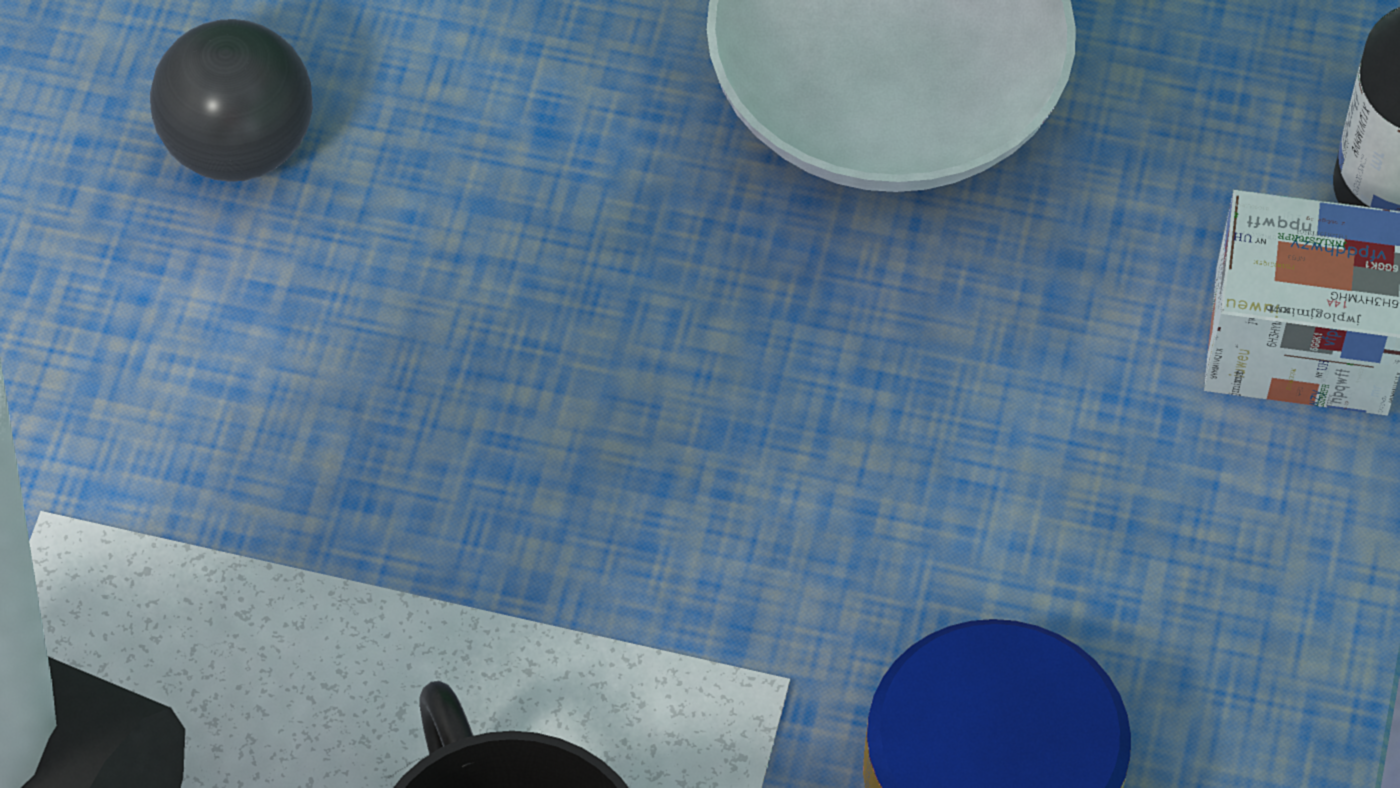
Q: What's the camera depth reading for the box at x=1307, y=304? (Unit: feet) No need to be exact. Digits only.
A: 5
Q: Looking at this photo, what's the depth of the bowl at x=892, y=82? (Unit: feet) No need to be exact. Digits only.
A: 5
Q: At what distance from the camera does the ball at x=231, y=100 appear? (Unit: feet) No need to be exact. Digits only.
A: 5
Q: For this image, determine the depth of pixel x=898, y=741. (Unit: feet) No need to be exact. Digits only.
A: 5
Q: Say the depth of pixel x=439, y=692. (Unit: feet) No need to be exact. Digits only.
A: 4
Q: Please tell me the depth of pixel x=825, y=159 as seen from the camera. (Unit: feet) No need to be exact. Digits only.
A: 5
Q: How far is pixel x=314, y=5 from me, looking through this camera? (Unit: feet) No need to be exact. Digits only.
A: 5
